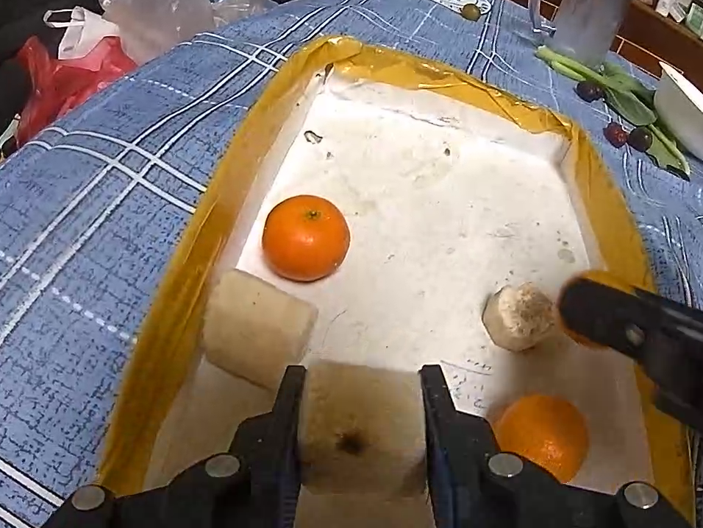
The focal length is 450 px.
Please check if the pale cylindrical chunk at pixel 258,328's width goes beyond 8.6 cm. no
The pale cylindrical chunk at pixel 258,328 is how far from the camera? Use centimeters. 13.7
